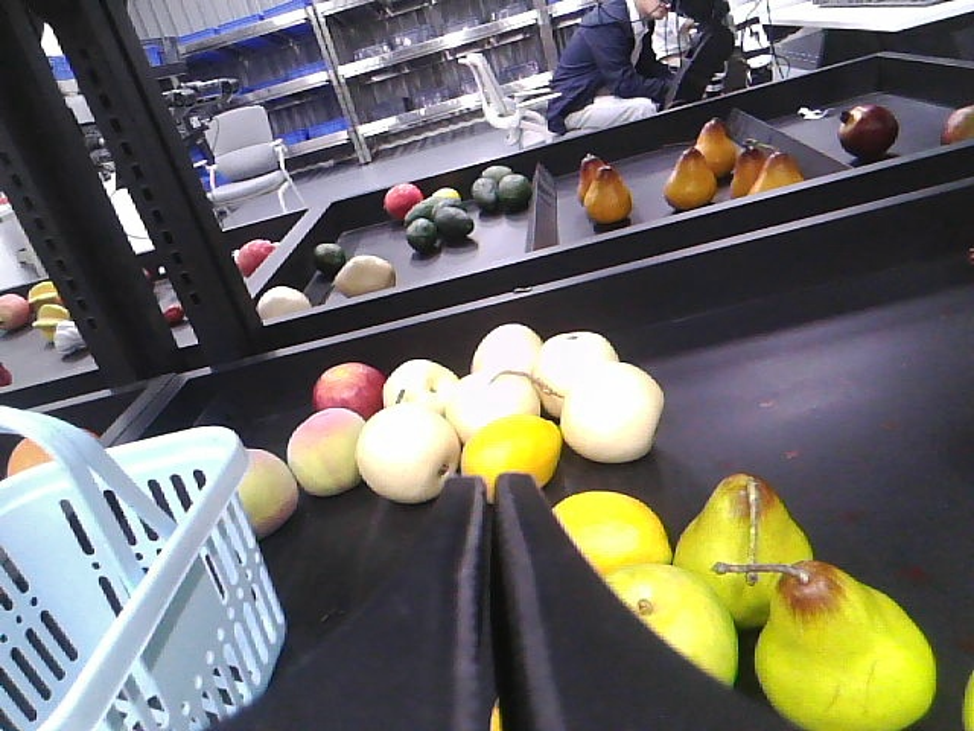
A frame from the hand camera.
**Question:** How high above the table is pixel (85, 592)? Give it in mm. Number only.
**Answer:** 62

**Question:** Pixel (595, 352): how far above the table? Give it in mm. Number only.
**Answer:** 59

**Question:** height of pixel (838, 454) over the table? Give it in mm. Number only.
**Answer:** 0

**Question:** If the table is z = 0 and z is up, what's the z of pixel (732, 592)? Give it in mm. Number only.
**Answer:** 45

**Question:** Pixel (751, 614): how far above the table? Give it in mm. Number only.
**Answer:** 30

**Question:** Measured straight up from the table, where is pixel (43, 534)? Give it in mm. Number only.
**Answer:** 113

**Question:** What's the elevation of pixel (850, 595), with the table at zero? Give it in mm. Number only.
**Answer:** 83

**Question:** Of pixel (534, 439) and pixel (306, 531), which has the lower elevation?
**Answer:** pixel (306, 531)

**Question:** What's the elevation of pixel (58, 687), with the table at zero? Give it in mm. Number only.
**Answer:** 22

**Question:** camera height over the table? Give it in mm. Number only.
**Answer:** 358

